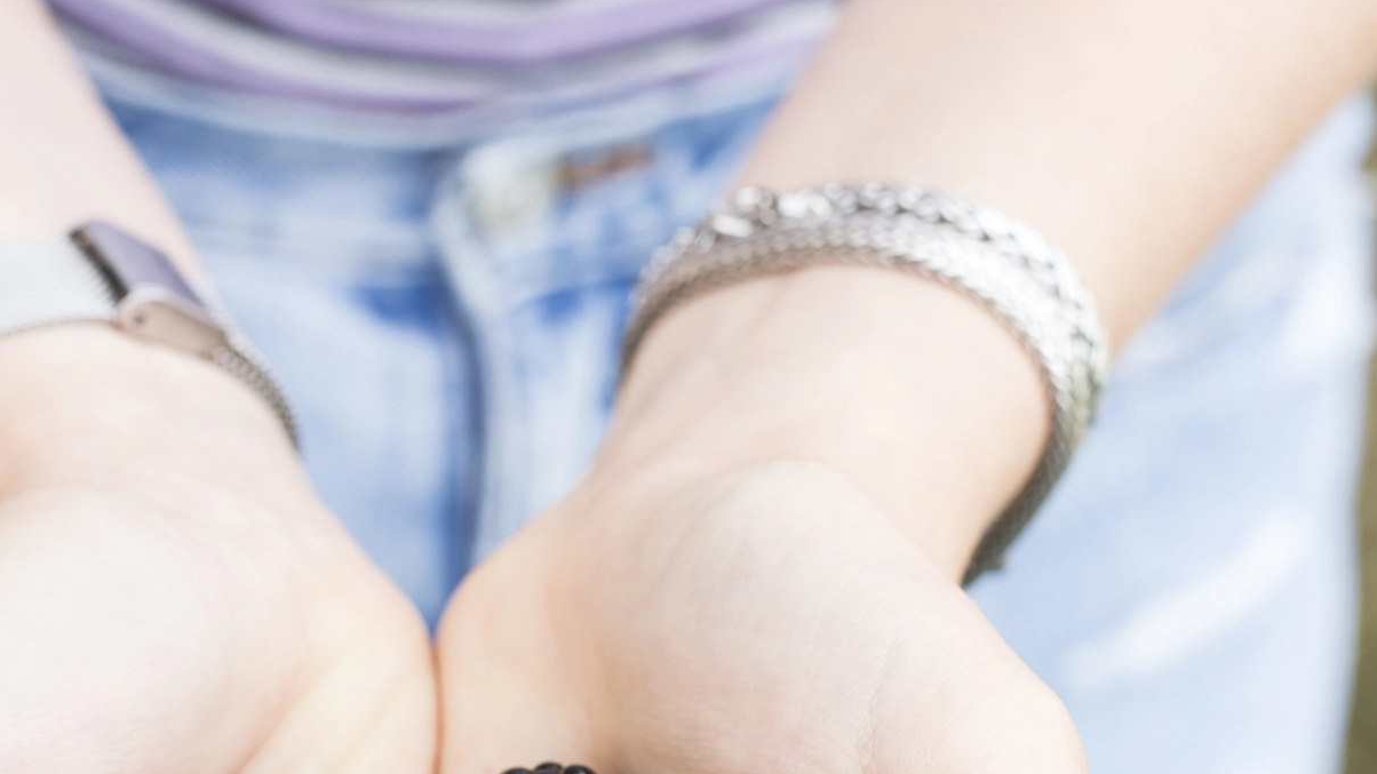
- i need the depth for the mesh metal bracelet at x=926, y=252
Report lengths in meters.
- That's 0.354 m.
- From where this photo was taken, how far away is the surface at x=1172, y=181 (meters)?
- Roughly 0.358 m.
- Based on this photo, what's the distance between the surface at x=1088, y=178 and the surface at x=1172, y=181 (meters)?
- Straight line: 0.012 m.
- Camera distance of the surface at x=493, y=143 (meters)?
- Around 0.382 m.
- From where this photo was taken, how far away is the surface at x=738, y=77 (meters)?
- I'd estimate 0.396 m.
